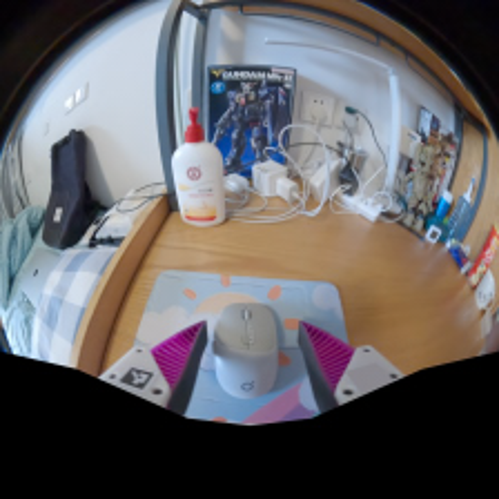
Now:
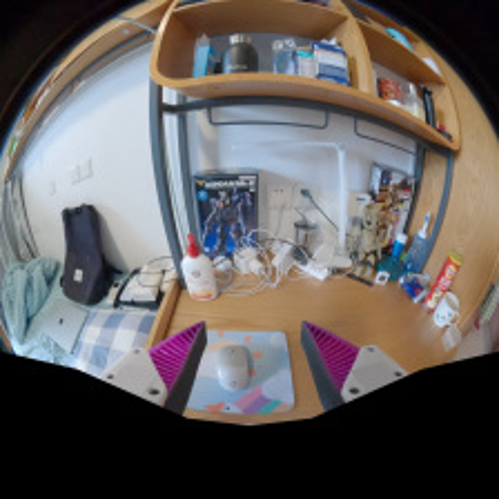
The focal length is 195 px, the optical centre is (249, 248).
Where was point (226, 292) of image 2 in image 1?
[238, 217]
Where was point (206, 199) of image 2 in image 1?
[222, 92]
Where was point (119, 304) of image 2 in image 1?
[95, 243]
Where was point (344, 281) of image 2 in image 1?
[395, 228]
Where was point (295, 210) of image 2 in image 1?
[337, 129]
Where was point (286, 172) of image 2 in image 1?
[328, 83]
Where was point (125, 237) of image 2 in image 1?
[113, 161]
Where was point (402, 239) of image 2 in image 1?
[448, 197]
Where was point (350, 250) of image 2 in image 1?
[399, 194]
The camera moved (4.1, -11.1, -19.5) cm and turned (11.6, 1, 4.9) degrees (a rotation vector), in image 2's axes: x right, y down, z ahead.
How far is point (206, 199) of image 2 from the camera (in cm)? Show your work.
Same point in image 1: (222, 92)
Lens distortion: too large to triangulate
Depth ≈ 56.8 cm
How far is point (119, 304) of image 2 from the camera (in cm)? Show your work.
Same point in image 1: (95, 243)
Lens distortion: too large to triangulate
Depth ≈ 65.1 cm
